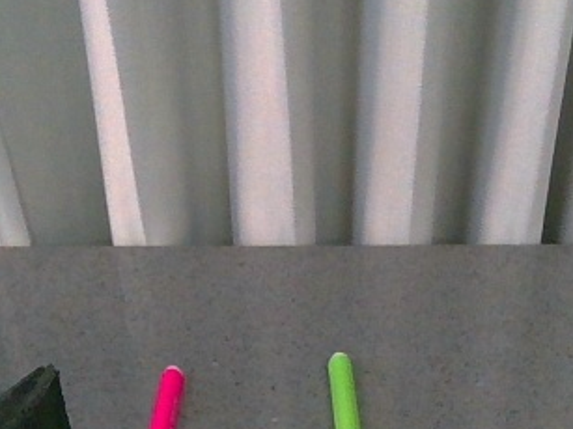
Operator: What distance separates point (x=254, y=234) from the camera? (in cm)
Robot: It's 68.2 cm away.
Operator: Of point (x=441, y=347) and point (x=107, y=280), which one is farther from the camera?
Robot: Point (x=107, y=280), by depth.
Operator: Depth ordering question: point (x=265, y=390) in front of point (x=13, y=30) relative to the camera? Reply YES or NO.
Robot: YES.
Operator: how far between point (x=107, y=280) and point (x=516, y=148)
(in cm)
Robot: The distance is about 35.9 cm.
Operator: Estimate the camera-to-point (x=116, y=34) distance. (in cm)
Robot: Looks like 56.8 cm.
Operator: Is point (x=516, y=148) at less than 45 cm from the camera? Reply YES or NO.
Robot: NO.
